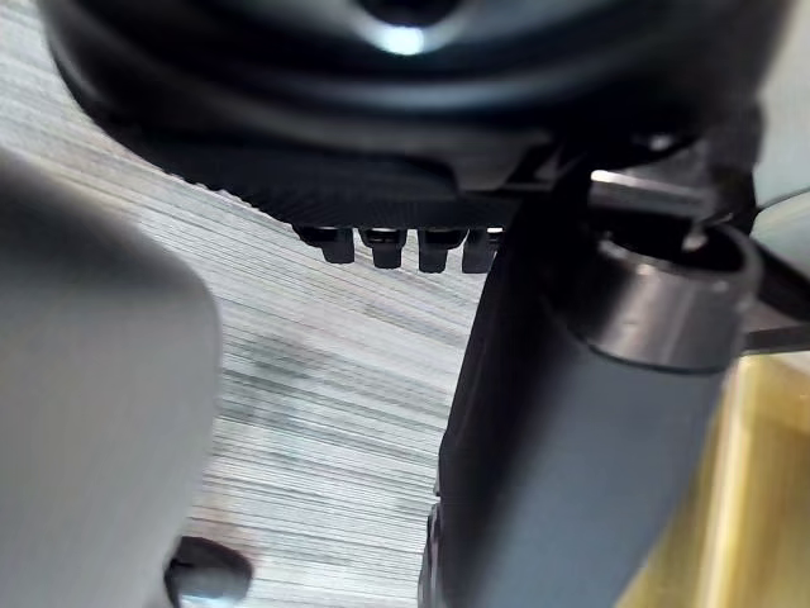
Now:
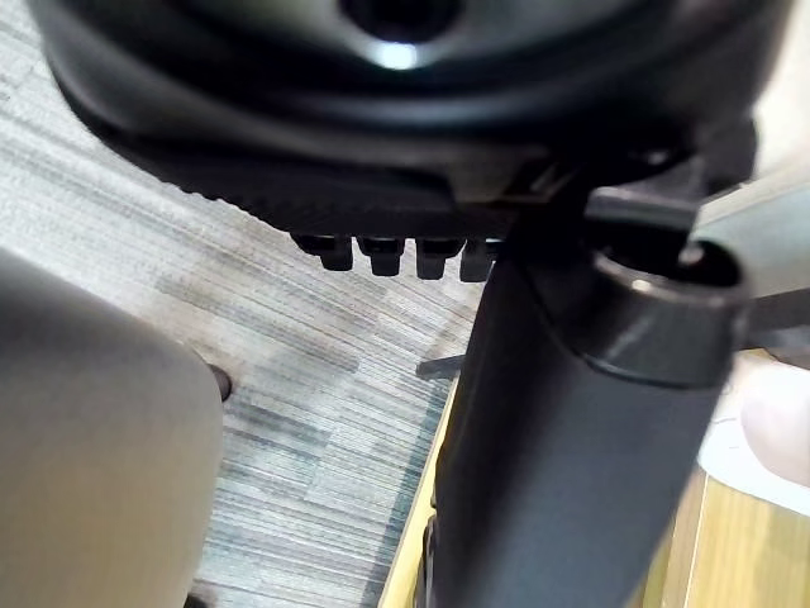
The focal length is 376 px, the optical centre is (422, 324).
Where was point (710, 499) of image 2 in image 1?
out of view
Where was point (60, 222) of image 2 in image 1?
[293, 269]
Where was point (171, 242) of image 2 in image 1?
[376, 275]
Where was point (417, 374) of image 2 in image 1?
hidden
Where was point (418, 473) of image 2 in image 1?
hidden
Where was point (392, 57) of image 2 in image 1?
moved
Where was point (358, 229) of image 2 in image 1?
on the gripper
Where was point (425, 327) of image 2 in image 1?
hidden
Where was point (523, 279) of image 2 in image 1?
on the gripper
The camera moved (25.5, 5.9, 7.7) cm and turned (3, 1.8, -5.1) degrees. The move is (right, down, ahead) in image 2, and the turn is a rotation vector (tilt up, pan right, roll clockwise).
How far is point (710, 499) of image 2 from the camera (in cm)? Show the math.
Match in image 1: out of view, so can't triangulate
Depth ≈ 22.3 cm
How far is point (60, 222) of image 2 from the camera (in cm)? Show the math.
Match in image 1: (293, 269)
Lens distortion: small
With the camera's turn undone = (293, 269) rotated by (-3, -1.8, 5.1) degrees = (285, 277)
Parallax in x = 285 - 60 = 225 px
Pixels from centre = 285 - 422 = -137 px
Depth = (focal length × move right - pixels from centre × move ahead) / parallax = (376 × 25.5 - (-137) × 7.7) / 225 = (9588 - (-1054.9)) / 225 = 10642.9 / 225 = 47.3 cm
